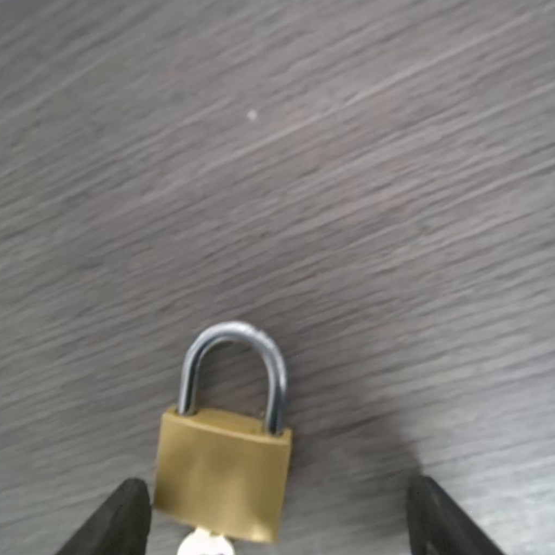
[request] Checking: how far is the shackle seen at (x=234, y=331) from the brass padlock seen at (x=223, y=454) in cm?
[reply] 3.0 centimeters
[request] how wide the brass padlock seen at (x=223, y=454) is in cm?
[reply] 3.5 centimeters
[request] How far is the shackle seen at (x=234, y=331) from where the picture was taken in cm?
[reply] 9.8 centimeters
